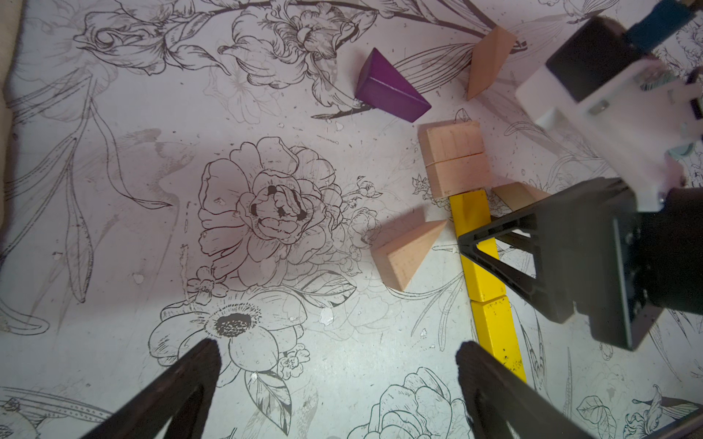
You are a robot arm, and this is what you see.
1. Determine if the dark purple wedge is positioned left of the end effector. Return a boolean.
False
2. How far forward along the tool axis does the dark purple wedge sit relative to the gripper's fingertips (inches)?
Roughly 5.9 inches
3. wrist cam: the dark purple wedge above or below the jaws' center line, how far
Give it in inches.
3.4 inches up
